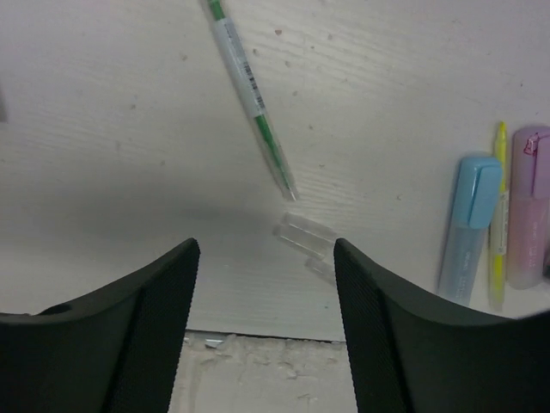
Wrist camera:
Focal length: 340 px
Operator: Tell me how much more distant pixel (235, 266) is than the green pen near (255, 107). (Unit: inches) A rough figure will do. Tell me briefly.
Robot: The difference in camera distance, pixel (235, 266) minus the green pen near (255, 107), is 1 in.
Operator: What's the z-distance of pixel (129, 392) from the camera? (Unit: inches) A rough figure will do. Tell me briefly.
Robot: Relative to the camera, pixel (129, 392) sits at a depth of 3 in.
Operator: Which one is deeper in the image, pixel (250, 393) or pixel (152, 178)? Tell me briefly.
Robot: Of pixel (152, 178) and pixel (250, 393), the more remote from the camera is pixel (250, 393).
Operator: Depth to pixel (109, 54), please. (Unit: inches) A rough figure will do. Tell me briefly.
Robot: Looking through the camera, pixel (109, 54) is about 6 in away.
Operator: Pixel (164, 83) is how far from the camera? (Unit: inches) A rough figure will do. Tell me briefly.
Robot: The depth of pixel (164, 83) is 7 in.
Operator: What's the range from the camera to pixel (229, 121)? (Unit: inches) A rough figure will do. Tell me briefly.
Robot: Looking through the camera, pixel (229, 121) is about 7 in away.
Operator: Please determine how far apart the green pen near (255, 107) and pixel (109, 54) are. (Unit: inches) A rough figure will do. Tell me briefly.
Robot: From the green pen near (255, 107) to pixel (109, 54) it is 3 in.
